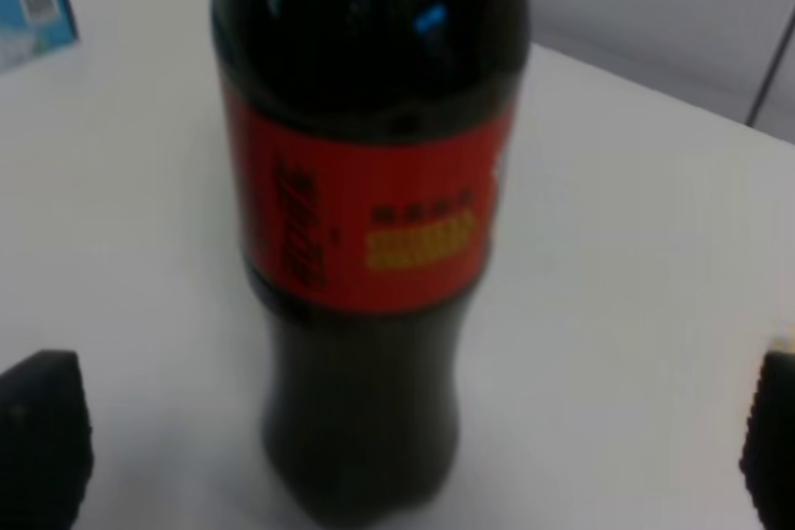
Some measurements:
Q1. In the gripper frame, how far must I translate up or down so I'm aligned with the toothpaste box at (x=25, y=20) in cm?
A1. 0.5 cm up.

Q2. The gripper must shift which way to line up with the toothpaste box, left or right?
A2. Left.

Q3. How far does the toothpaste box lie from the point of view of this shot in cm?
A3. About 41.6 cm.

